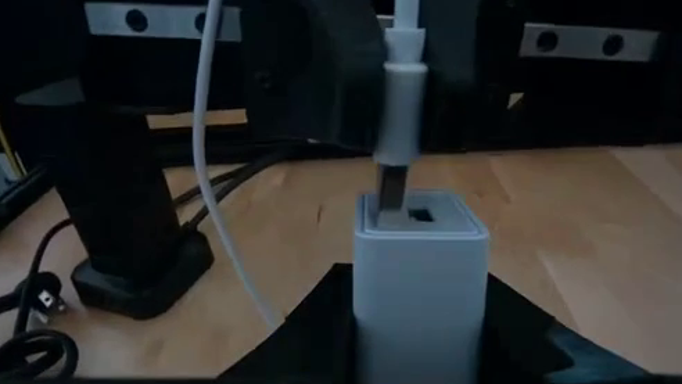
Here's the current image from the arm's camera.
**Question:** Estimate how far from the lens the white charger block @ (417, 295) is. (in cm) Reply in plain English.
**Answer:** The white charger block @ (417, 295) sits 7.5 cm from the camera.

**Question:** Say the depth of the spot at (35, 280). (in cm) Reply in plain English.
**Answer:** The spot at (35, 280) has a depth from the camera of 30.7 cm.

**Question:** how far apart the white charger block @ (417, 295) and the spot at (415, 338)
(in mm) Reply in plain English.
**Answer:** The straight-line distance between the white charger block @ (417, 295) and the spot at (415, 338) is 8 mm.

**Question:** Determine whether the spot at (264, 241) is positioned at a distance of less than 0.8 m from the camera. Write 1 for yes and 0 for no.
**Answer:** 1

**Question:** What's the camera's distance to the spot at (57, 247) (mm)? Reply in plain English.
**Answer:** The spot at (57, 247) appears at a camera distance of 385 mm.

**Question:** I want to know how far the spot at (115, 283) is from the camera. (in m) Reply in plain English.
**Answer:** The z-distance from the camera to the spot at (115, 283) is 0.306 m.

